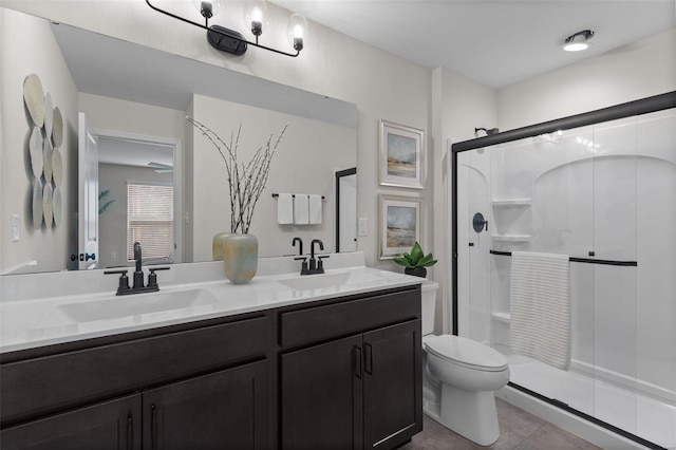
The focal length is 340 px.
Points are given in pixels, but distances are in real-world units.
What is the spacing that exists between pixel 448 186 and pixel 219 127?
1.77m

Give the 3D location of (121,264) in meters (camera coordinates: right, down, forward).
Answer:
(-0.96, 0.18, 1.50)

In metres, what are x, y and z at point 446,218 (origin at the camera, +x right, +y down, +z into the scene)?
(0.86, -0.05, 2.70)

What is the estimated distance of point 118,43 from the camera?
1.50 m

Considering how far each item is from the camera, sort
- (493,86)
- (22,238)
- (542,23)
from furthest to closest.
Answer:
1. (493,86)
2. (542,23)
3. (22,238)

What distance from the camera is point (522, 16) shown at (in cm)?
203

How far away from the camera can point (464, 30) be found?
85.9 inches

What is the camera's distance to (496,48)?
7.88 feet

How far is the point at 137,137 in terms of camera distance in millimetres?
1559

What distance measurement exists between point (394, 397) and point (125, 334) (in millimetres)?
1223

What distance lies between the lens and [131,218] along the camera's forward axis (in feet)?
5.04

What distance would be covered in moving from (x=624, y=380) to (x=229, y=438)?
2.56 m

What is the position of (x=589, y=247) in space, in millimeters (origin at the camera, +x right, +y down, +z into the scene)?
(1729, 156, 2332)

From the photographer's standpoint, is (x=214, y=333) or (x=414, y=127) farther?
(x=414, y=127)

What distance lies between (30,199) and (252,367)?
1050 mm

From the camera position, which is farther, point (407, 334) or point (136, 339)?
point (407, 334)

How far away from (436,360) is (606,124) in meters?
1.76

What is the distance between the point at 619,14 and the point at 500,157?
1038 mm

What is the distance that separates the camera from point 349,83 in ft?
7.36

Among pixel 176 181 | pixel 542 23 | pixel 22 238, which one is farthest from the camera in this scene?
pixel 542 23

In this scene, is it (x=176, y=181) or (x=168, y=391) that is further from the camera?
(x=176, y=181)

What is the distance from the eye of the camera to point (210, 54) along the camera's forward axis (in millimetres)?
1729

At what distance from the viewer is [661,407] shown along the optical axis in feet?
6.79
